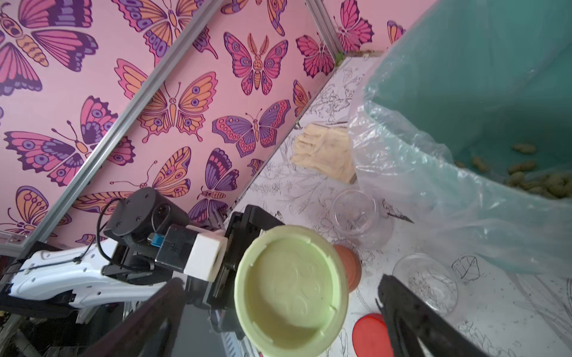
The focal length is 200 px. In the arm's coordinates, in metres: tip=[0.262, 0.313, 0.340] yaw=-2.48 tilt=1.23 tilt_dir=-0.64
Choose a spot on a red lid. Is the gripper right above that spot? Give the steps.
Red lid: pixel (370, 337)
Spot straight below the gripper: (337, 307)
Offset right in the picture ≈ -0.058 m, after correcting for the viewing angle (in raw pixels, the point is right of the landing spot)
Offset up in the picture ≈ -0.007 m
Picture right, in the arm's axes = (cos(yaw), sin(yaw)) = (cos(-2.48), sin(-2.48)) = (-0.789, -0.614)
Picture up, in the arm's axes = (-sin(yaw), cos(yaw)) = (0.614, -0.789)
Move = offset right × picture right + offset up × picture up = -0.058 × (-0.789, -0.614) + (-0.007) × (0.614, -0.789) = (0.041, 0.041) m
New position = tip + move = (0.262, 0.313) + (0.041, 0.041) = (0.303, 0.354) m
Distance to move = √(0.041² + 0.041²) = 0.058 m
Lined up (within 0.02 m)? 0.058 ≥ 0.02, so no
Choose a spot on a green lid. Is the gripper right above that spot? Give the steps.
Green lid: pixel (290, 283)
Spot straight below the gripper: (337, 307)
Offset right in the picture ≈ -0.027 m
Offset up in the picture ≈ 0.014 m
Picture right, in the arm's axes = (cos(yaw), sin(yaw)) = (cos(-2.48), sin(-2.48)) = (-0.789, -0.614)
Picture up, in the arm's axes = (-sin(yaw), cos(yaw)) = (0.614, -0.789)
Move = offset right × picture right + offset up × picture up = -0.027 × (-0.789, -0.614) + 0.014 × (0.614, -0.789) = (0.030, 0.006) m
New position = tip + move = (0.262, 0.313) + (0.030, 0.006) = (0.292, 0.319) m
Distance to move = √(0.030² + 0.006²) = 0.031 m
Lined up (within 0.02 m)? 0.031 ≥ 0.02, so no
